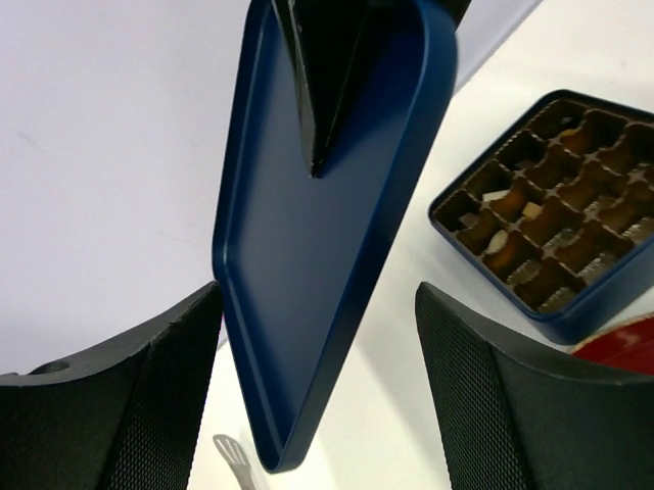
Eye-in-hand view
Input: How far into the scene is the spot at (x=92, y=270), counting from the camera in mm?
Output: 568mm.
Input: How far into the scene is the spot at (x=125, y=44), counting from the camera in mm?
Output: 454mm.
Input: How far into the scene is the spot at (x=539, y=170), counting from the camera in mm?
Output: 386mm.
